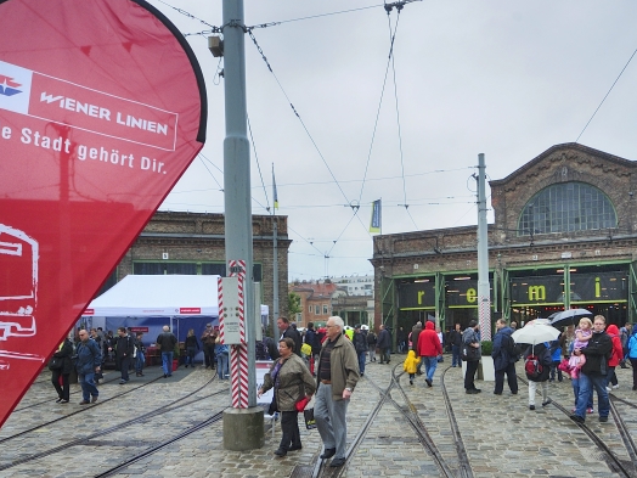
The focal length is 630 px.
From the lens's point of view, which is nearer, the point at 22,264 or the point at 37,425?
the point at 22,264

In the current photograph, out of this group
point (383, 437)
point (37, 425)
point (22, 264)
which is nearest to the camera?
point (22, 264)

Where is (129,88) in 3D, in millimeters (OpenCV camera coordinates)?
(-1059, -844, 3553)

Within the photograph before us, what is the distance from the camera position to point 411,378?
1660 centimetres

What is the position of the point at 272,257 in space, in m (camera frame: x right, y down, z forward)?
(-2.42, 0.97, 33.64)

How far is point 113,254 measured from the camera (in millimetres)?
3347

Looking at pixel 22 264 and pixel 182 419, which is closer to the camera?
pixel 22 264

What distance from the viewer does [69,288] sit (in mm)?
3159

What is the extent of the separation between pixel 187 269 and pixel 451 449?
25.2m

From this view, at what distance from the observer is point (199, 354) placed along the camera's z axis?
25338 mm

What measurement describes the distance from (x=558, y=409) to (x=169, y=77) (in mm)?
10520

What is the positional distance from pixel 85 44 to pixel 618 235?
30.5m

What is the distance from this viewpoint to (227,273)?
854 centimetres

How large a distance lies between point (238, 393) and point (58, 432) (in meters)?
3.70

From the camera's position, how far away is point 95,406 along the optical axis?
44.1ft

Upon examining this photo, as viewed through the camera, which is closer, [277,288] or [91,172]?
[91,172]

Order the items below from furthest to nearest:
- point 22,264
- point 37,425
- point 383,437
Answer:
point 37,425, point 383,437, point 22,264

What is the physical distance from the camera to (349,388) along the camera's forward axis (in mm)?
7649

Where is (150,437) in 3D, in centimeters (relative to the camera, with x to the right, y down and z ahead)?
(-257, 302, 968)

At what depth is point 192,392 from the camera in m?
15.6

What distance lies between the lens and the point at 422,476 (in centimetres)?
706

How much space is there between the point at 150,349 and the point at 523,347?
48.1 ft

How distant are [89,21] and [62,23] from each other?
0.16 metres
